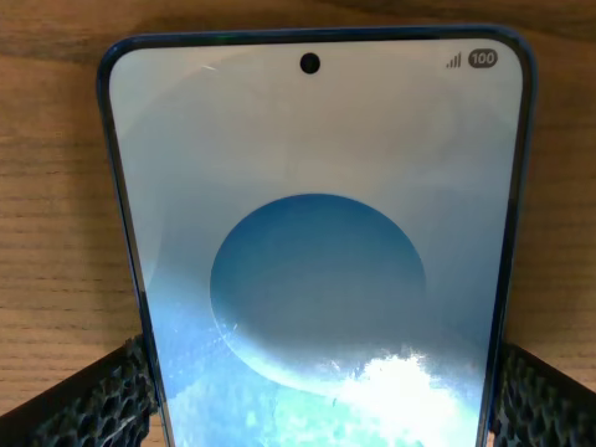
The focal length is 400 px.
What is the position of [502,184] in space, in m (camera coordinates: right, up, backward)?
(0.038, 0.007, -0.072)

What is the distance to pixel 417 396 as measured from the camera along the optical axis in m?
0.087

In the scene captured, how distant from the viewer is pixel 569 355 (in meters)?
0.090

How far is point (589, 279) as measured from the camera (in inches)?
3.29

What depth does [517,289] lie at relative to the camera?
86 millimetres

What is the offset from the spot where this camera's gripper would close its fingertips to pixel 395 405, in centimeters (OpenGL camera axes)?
(1.6, -0.7, 0.7)

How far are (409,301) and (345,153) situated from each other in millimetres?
33

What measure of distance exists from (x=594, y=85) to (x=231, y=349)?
8.9 centimetres

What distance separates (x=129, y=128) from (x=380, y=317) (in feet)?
0.197

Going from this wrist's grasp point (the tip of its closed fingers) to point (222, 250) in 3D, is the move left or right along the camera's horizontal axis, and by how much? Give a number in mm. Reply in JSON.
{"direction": "left", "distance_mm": 20}

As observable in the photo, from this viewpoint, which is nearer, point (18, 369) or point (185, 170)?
point (185, 170)

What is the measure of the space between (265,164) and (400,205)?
2.6 cm

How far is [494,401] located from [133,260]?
0.086 meters

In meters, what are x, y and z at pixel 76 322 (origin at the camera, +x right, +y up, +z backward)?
(-0.051, -0.023, -0.097)

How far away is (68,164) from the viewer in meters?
0.084

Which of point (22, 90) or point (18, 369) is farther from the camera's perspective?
point (18, 369)

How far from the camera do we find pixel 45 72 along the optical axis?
79 mm

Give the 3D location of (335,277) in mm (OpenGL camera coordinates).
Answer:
(8, -11, -80)

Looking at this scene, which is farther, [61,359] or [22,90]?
[61,359]

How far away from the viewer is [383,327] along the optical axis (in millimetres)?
82

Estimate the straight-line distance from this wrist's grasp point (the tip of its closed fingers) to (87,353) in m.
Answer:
0.056

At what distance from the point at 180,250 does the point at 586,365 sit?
9.6 centimetres

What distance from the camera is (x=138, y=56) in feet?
0.233

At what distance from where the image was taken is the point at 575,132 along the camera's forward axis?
74 mm
